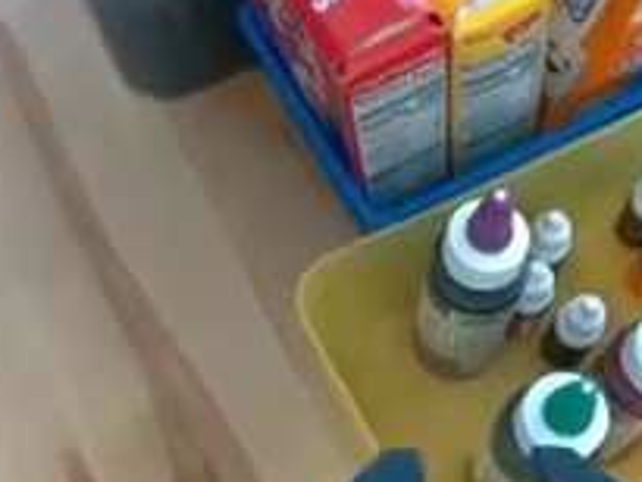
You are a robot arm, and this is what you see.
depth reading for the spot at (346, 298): 388mm
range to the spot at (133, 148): 458mm
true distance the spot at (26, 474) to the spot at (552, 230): 223mm
